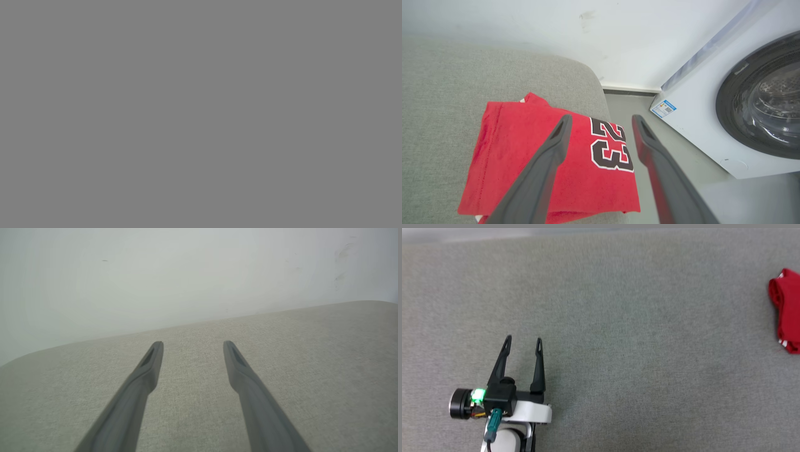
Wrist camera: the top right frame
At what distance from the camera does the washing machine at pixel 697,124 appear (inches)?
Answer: 31 in.
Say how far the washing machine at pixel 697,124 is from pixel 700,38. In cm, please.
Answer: My estimate is 43 cm.
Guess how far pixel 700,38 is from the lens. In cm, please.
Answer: Its depth is about 57 cm.
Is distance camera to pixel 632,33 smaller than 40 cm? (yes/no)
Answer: No
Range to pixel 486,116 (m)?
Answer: Close to 0.19 m.
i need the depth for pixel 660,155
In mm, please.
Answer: Its depth is about 75 mm.
